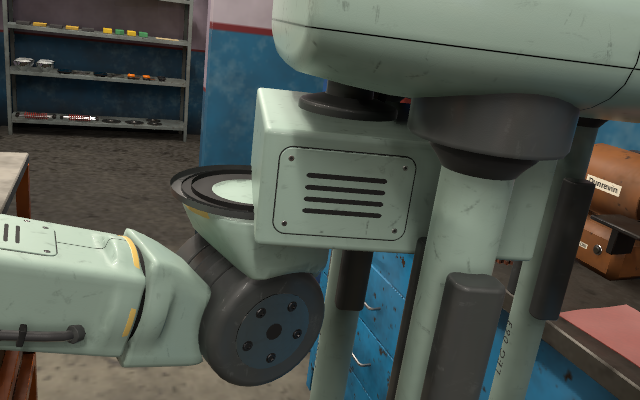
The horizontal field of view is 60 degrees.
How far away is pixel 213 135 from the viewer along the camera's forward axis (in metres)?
2.895

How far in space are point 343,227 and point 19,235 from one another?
0.217 m

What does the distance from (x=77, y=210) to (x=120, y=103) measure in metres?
2.296

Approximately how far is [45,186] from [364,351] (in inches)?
114.74

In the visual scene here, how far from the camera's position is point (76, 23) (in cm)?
499.9

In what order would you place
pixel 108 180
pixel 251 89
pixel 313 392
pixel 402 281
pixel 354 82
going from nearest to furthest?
pixel 354 82 → pixel 313 392 → pixel 402 281 → pixel 251 89 → pixel 108 180

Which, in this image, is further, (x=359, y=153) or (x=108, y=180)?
(x=108, y=180)

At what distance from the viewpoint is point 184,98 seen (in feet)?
18.167

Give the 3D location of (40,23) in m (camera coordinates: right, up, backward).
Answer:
(-2.347, 1.482, -4.675)

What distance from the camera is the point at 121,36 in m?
4.834

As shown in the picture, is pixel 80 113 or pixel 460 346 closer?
pixel 460 346

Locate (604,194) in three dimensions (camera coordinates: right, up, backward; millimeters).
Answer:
(535, 10, -1047)

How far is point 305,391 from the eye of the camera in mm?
1968

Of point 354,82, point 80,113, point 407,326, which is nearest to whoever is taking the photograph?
point 354,82

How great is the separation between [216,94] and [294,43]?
8.555 feet

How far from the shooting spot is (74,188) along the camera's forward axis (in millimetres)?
3692

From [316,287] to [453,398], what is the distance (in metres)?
0.162

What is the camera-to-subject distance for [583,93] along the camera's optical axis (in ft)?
0.892

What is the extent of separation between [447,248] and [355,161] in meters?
0.080

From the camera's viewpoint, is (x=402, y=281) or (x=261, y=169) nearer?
(x=261, y=169)

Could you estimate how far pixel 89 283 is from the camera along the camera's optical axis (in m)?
0.367

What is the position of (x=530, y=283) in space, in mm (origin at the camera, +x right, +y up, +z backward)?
(253, -100, -669)

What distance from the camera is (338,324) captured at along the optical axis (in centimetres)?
64.7
